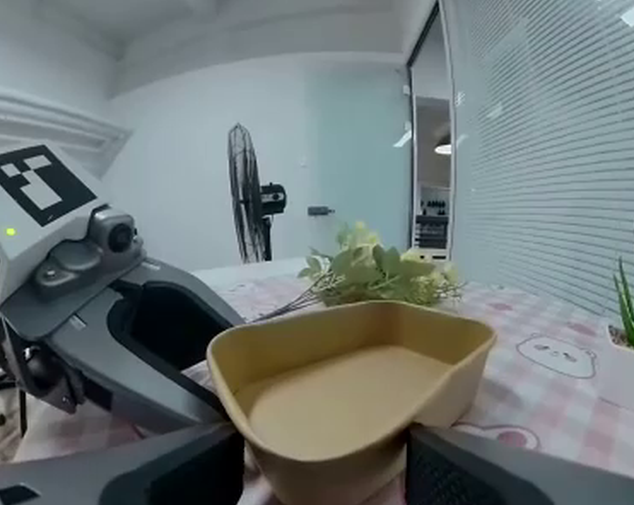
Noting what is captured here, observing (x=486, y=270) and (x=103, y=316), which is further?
(x=486, y=270)

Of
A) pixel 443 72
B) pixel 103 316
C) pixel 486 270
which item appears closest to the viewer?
pixel 103 316

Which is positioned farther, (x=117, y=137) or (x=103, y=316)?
(x=117, y=137)

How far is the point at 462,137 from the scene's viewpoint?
119.3 cm

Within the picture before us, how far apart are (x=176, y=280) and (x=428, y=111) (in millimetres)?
2772

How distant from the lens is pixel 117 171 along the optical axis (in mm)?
2462

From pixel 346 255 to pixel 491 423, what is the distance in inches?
9.36

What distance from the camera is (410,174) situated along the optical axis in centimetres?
221.0

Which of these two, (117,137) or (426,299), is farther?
(117,137)

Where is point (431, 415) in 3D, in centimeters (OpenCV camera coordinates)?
(4.7, 6.5, 8.6)

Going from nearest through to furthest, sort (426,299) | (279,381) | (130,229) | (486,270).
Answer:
1. (130,229)
2. (279,381)
3. (426,299)
4. (486,270)

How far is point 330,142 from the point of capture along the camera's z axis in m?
2.233

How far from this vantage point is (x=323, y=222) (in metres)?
2.329

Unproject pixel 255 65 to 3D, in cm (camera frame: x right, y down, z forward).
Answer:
(-57.0, -177.5, 221.7)

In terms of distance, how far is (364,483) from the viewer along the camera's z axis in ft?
0.251

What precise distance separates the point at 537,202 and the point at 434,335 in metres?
0.865

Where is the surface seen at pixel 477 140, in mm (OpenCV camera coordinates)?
(720, -535, 1053)

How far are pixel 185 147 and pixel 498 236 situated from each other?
2.644 metres

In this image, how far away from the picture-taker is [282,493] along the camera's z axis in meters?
0.077

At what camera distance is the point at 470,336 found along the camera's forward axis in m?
0.123

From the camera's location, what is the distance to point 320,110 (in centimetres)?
220.7

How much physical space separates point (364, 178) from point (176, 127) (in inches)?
74.50

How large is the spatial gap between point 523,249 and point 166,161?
2.899m
